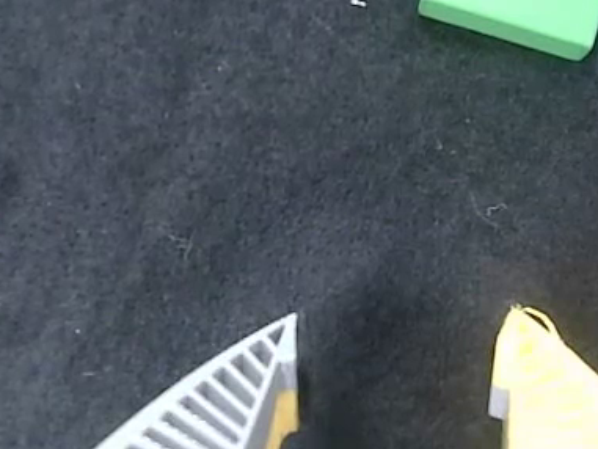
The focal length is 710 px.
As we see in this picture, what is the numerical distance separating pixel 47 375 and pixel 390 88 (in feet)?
0.306

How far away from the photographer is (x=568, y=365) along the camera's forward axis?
106mm

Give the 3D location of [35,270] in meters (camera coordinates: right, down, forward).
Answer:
(-0.055, 0.010, 0.153)

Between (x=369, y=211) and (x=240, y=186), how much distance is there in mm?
28

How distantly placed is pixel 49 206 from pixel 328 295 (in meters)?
0.062

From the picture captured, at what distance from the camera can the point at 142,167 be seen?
0.508 feet

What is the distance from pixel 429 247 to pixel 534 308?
2.5 centimetres

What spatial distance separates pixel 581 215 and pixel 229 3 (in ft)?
0.293

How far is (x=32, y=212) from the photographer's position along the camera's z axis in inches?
6.09

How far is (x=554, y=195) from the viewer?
0.148 metres

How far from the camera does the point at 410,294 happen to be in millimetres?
147

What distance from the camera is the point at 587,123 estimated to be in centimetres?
15.0

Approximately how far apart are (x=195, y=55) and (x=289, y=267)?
5.1 cm

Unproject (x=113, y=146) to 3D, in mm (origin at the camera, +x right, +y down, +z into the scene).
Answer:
(-39, -17, 156)

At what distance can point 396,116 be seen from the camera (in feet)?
0.502

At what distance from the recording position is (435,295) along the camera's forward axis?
147 millimetres

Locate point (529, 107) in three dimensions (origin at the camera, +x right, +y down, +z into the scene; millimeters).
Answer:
(50, -25, 151)

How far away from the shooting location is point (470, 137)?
0.151 m
